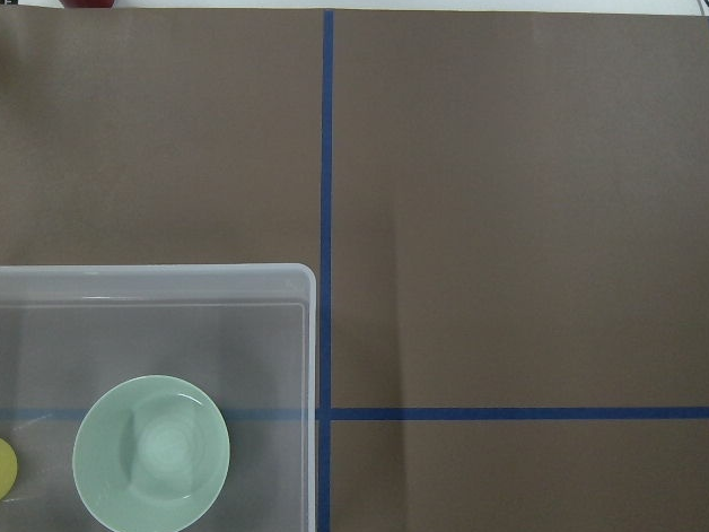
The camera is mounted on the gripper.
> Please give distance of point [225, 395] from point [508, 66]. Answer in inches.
~16.4 in
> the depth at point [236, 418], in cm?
~45.2 cm
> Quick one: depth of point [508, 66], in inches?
~20.7 in
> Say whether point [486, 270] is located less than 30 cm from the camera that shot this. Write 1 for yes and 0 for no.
0
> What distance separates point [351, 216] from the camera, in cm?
~49.0 cm
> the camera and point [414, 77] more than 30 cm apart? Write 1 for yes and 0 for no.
1
